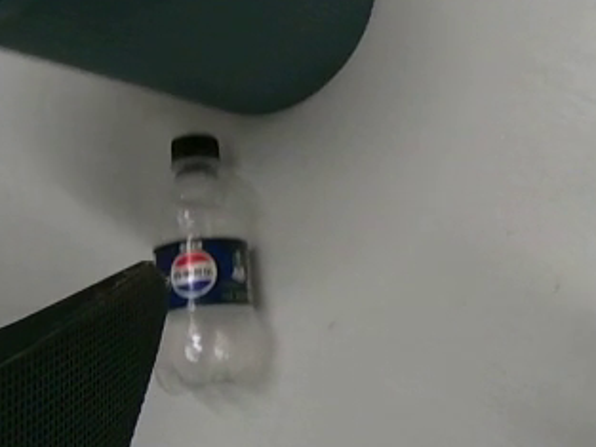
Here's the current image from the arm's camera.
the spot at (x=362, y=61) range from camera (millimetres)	462
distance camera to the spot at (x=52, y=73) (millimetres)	607
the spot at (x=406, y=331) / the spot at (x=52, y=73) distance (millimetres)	356
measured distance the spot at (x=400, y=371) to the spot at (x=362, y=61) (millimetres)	190
